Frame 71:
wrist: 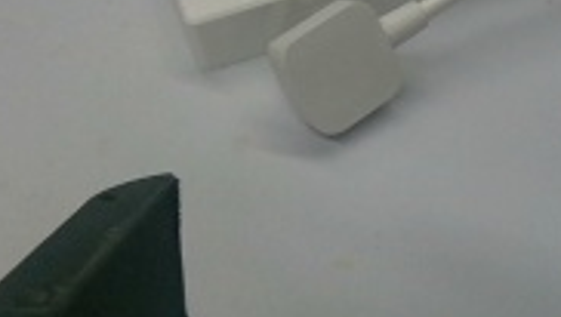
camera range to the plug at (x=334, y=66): 8 inches
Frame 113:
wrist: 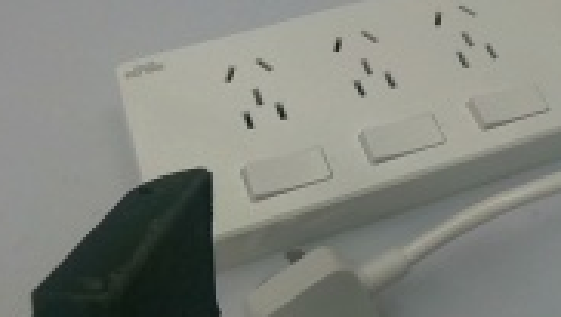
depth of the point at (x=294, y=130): 10 inches
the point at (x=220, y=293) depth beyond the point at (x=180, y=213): 6 inches
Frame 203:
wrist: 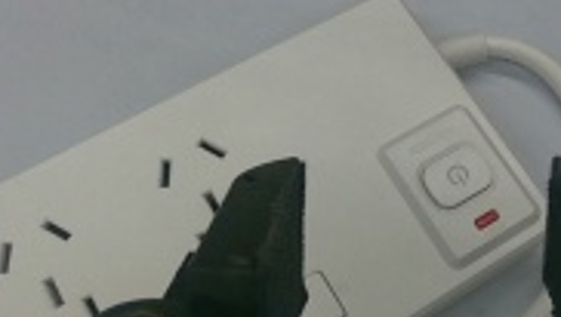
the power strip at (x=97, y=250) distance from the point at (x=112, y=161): 1 inch
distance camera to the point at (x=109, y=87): 9 inches
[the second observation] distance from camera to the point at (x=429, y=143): 9 inches
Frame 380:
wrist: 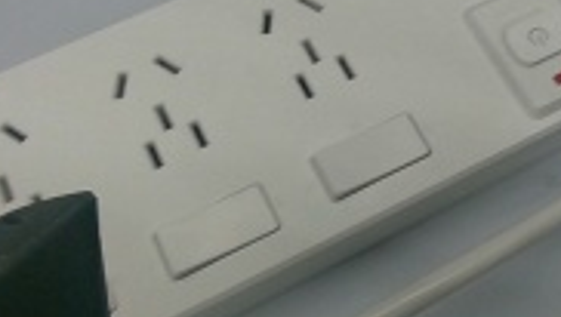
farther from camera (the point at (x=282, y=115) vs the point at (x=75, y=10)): The point at (x=75, y=10)
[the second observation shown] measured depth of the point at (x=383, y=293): 9 inches
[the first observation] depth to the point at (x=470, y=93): 9 inches
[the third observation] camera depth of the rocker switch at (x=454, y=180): 7 inches
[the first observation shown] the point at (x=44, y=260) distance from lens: 3 inches
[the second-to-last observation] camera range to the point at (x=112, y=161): 7 inches
